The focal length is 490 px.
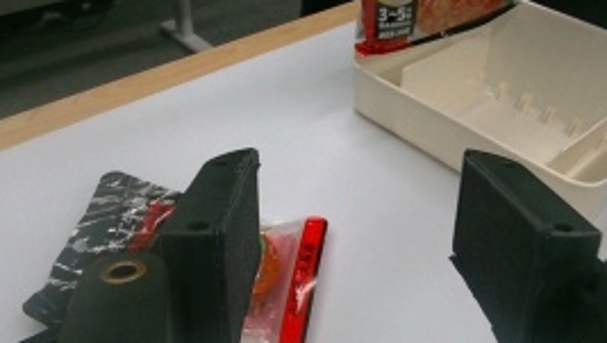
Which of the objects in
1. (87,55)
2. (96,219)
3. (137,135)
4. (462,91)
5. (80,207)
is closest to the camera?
(96,219)

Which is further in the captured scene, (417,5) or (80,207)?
(417,5)

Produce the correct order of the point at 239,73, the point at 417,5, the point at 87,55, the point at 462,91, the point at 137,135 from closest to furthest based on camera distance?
1. the point at 417,5
2. the point at 137,135
3. the point at 462,91
4. the point at 239,73
5. the point at 87,55

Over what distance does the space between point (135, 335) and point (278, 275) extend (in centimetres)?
23.3

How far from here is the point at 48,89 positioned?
167.3 cm

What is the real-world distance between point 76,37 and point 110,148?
1779mm

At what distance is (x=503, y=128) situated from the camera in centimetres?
43.4

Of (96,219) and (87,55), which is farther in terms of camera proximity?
(87,55)

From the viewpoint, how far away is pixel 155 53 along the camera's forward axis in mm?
1887

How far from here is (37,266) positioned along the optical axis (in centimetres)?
30.8

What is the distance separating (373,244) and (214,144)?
0.16 metres

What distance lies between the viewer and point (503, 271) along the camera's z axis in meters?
0.09

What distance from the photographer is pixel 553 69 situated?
42.2 cm

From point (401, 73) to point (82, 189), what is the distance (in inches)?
10.36

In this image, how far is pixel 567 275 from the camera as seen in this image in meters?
0.08

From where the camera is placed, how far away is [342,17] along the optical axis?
64.4 centimetres

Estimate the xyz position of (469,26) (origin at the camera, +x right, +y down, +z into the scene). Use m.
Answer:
(0.142, -0.124, 0.424)

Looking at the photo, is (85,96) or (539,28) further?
(85,96)

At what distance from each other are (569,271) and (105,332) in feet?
0.23

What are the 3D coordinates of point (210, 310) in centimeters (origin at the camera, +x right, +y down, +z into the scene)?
(-1.5, 2.3, 8.0)

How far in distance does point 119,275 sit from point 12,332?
0.25 m

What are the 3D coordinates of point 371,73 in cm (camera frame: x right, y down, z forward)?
(5.6, -7.9, 40.5)

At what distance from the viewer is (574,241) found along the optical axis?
74 mm
